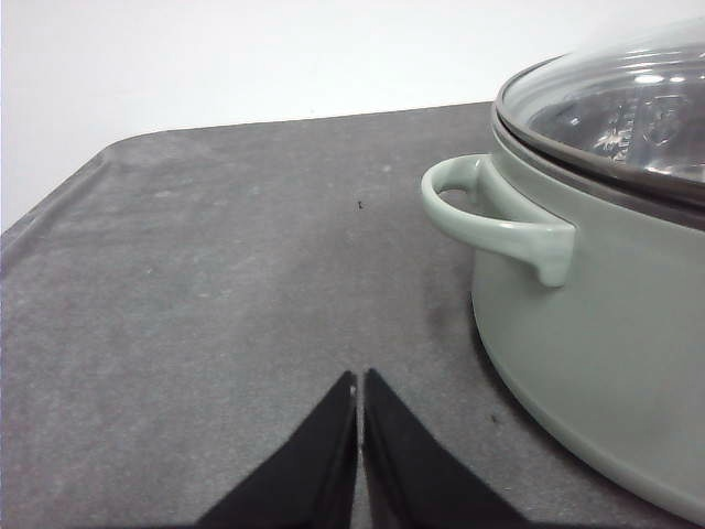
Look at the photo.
What's the distance to the lid from the camera position in inches? Digits only.
Answer: 11.9
Estimate how far from the lens point <339, 396> is. [inches] Digits only.
Answer: 4.2
what is distance of point <465, 106> to the camera
[inches] Digits only.
Answer: 28.1
